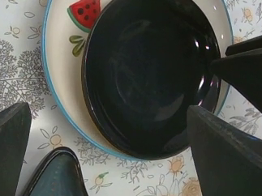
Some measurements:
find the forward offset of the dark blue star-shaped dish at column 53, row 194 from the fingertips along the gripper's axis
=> That'd be 0.007 m.
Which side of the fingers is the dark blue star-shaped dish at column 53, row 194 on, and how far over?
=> It's 0.045 m left.
